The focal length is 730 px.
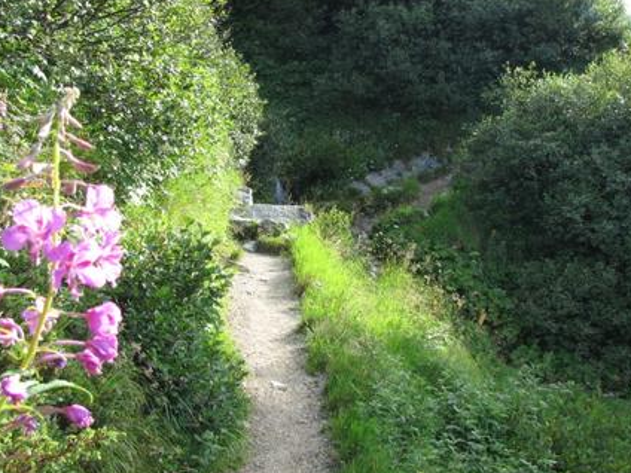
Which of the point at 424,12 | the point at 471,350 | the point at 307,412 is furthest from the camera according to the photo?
the point at 424,12

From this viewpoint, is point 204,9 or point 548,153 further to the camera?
point 548,153

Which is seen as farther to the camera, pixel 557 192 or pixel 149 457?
pixel 557 192

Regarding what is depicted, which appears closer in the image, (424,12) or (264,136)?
(264,136)

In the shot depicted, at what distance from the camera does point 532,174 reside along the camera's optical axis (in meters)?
11.3

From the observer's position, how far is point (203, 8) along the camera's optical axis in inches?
361

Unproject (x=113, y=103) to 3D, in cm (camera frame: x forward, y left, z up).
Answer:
(612, 169, 112)

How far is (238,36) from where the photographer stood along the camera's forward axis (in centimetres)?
1931

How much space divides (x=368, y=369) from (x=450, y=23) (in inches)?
550

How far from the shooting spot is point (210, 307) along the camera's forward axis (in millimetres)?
5108

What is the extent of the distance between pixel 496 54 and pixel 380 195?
5278mm

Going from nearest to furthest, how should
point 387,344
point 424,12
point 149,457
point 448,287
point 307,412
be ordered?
1. point 149,457
2. point 307,412
3. point 387,344
4. point 448,287
5. point 424,12

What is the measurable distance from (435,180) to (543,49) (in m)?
4.08

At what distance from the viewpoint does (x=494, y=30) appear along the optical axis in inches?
692

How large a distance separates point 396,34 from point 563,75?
407 centimetres

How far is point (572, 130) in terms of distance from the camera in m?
11.8

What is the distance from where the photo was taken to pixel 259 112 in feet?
43.3

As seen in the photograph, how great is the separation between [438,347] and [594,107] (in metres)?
6.88

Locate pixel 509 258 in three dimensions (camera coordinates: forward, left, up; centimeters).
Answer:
(1135, -304, -34)

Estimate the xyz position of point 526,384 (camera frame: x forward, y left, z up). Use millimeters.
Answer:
(7394, -2146, -1508)

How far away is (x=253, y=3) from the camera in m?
19.7

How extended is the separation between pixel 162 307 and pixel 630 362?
696 cm

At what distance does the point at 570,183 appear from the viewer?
11.0 meters
